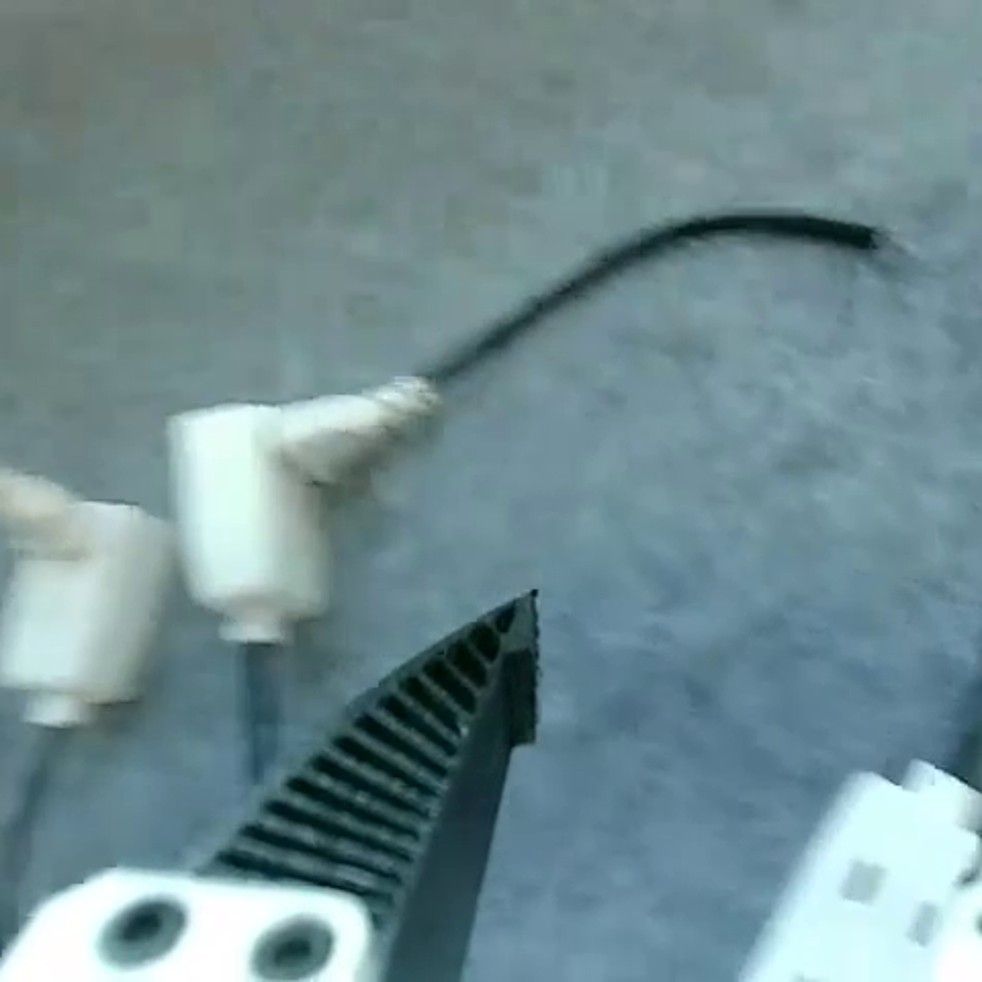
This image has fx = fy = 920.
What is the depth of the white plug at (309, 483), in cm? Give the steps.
Physical size ≈ 5.5 cm
Opposite edges: (297, 403), (327, 605)
Size in the image = √((327 − 297)² + (605 − 403)²) = 204 px
Distance = focal length × physical size / size in the image = 920 × 5.5 / 204 = 24.8 cm
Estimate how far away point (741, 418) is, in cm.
23.1
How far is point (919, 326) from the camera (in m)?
0.225
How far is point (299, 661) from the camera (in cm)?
24.6
